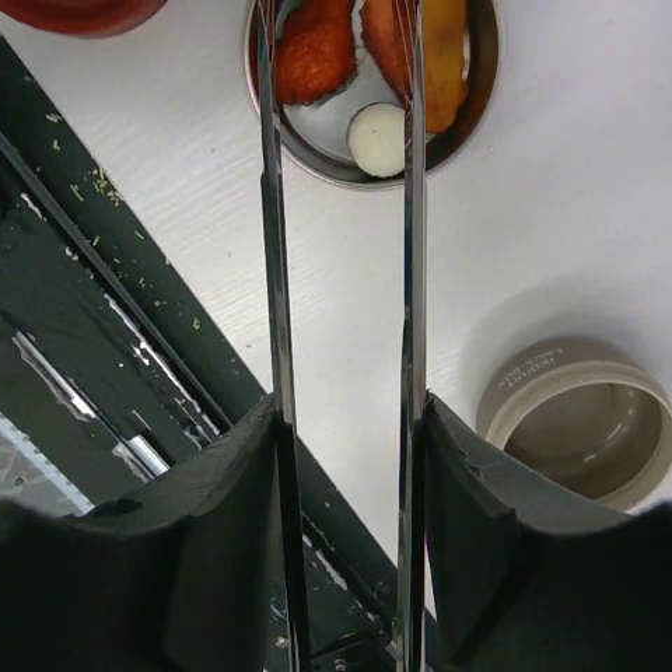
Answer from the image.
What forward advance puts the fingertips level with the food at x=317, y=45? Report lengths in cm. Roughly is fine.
17 centimetres.
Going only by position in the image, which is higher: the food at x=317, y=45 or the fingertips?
The food at x=317, y=45.
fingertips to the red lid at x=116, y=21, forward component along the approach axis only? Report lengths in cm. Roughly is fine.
19 centimetres.
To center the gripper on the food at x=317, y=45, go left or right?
Left.
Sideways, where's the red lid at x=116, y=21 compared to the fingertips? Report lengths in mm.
110 millimetres to the left.
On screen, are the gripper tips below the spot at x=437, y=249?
Yes.
